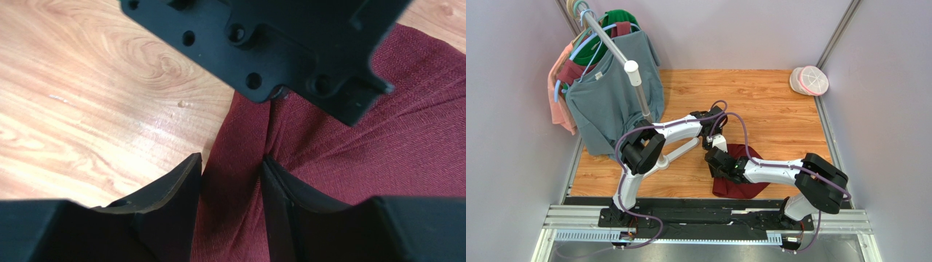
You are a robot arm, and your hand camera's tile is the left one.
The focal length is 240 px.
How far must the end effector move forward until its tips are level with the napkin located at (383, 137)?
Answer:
1.3 centimetres
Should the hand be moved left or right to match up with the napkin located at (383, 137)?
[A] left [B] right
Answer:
[B]
